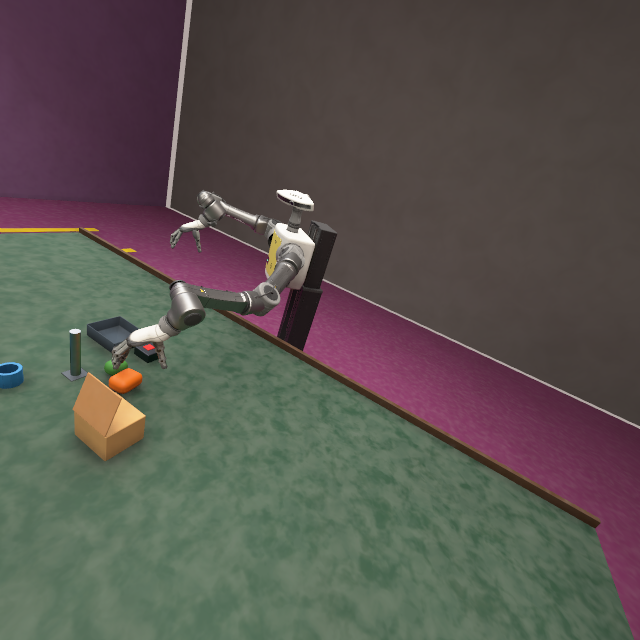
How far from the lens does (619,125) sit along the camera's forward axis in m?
3.23

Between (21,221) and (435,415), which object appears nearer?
(435,415)

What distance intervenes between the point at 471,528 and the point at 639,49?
15.046 ft

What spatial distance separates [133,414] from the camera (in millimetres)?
805

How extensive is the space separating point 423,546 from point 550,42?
4705 millimetres

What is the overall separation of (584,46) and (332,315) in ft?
12.12

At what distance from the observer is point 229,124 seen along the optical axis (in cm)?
519.5

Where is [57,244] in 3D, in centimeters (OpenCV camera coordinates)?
(-137.0, -39.4, 168.7)

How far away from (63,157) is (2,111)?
2.409ft

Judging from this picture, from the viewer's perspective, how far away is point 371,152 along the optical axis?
170.74 inches

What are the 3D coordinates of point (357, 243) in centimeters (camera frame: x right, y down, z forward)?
(54.9, -112.1, 473.7)

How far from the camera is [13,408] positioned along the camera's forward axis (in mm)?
810

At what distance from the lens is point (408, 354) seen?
3595 millimetres

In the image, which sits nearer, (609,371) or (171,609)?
(171,609)

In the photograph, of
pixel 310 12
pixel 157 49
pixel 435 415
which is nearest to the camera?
pixel 435 415

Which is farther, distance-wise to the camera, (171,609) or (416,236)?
(416,236)

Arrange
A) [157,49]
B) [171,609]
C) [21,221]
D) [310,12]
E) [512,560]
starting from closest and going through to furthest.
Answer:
[171,609]
[512,560]
[21,221]
[310,12]
[157,49]

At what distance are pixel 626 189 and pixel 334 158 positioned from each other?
333.7 centimetres

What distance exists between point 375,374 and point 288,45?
464.9cm

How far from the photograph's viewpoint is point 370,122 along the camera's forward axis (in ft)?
13.94

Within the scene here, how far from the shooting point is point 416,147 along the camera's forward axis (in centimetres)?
408.2

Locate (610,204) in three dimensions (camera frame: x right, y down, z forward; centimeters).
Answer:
(305.7, -121.5, 340.2)

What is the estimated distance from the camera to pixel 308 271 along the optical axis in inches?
68.78
